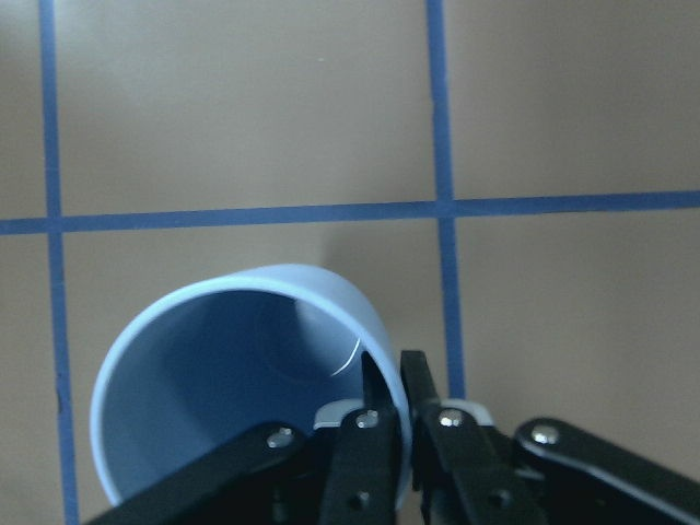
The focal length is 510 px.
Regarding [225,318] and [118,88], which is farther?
[118,88]

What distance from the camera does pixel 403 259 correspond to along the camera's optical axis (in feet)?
0.964

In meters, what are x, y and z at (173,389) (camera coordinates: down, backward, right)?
(0.044, -0.175, -0.063)

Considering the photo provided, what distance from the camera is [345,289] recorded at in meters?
0.211

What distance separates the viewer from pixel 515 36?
0.286 m

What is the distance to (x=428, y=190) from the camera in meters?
0.292

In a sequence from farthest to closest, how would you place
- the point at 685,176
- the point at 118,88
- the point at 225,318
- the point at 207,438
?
the point at 118,88, the point at 685,176, the point at 225,318, the point at 207,438

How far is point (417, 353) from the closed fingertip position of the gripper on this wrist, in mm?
12

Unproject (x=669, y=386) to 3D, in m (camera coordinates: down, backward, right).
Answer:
(0.069, -0.279, 0.170)

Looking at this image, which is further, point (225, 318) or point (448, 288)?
point (448, 288)

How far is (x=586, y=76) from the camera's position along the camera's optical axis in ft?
0.926

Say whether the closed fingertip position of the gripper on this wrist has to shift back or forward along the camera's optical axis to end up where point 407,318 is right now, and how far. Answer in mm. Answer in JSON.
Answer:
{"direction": "forward", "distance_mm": 135}

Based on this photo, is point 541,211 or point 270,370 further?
point 541,211

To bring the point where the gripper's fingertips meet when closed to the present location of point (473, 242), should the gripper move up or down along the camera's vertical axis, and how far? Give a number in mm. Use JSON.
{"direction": "up", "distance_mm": 49}

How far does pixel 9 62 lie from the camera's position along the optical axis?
318mm

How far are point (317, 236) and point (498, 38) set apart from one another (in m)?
0.151

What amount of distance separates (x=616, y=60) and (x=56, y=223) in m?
0.342

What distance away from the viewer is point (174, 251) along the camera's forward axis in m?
0.308

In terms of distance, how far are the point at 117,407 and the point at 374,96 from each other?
0.213 meters

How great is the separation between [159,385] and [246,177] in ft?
0.529

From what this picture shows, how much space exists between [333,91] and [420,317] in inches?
5.53

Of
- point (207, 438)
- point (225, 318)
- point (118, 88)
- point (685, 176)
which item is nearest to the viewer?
point (207, 438)

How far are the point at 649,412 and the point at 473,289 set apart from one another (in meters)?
0.117

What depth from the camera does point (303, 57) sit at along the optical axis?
29.9 centimetres

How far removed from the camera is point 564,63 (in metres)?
0.284

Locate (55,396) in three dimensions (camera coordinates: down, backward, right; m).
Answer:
(0.085, -0.318, -0.189)

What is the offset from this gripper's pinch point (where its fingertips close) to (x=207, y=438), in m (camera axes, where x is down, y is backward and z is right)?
(0.024, -0.021, -0.065)
